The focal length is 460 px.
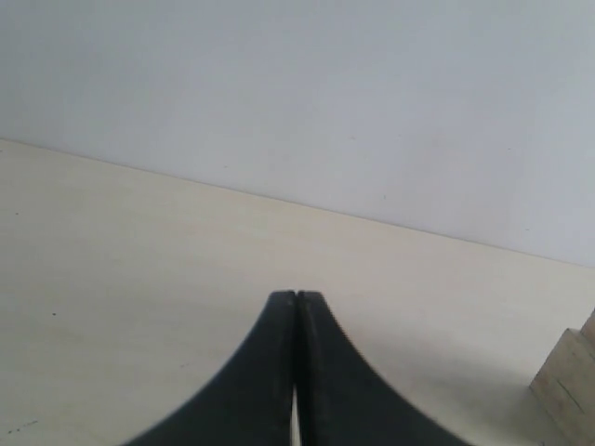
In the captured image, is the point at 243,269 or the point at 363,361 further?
the point at 243,269

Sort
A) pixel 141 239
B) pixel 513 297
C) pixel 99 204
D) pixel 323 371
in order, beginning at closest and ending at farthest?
pixel 323 371 → pixel 141 239 → pixel 99 204 → pixel 513 297

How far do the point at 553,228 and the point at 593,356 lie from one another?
0.389m

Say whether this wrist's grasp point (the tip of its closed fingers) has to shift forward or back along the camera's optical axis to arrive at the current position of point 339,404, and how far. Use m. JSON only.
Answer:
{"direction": "back", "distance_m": 0.051}

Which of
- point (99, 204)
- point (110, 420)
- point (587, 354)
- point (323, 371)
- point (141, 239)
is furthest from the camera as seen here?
point (99, 204)

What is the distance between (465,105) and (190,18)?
0.392 metres

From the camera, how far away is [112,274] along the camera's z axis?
46.4 centimetres

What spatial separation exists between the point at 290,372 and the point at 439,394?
15.54 inches

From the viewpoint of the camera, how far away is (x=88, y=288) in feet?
1.438

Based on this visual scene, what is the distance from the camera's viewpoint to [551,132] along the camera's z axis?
0.671m

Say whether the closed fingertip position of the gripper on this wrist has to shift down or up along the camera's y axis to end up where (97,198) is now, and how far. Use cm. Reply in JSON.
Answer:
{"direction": "up", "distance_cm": 3.7}

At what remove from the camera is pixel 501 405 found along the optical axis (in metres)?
0.435

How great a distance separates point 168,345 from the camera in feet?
1.311

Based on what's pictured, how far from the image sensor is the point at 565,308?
2.093ft

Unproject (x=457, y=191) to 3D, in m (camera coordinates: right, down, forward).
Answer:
(0.252, -0.017, 0.716)

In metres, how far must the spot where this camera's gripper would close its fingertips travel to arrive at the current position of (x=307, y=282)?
0.421

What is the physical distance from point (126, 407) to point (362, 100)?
0.476m

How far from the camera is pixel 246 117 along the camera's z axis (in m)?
0.655

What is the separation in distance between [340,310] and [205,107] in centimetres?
34.1

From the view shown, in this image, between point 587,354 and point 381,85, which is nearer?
point 587,354

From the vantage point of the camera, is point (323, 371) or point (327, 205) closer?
point (323, 371)

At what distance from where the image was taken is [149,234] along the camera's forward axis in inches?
21.37

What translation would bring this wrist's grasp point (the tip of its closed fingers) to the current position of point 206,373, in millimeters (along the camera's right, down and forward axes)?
(-76, 111, 263)

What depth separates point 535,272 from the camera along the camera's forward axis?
717mm

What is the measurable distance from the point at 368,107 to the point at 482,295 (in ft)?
0.975

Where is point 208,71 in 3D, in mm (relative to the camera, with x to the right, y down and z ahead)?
(-118, -178, 622)

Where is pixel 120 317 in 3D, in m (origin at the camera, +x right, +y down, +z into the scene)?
(-0.158, 0.103, 0.414)
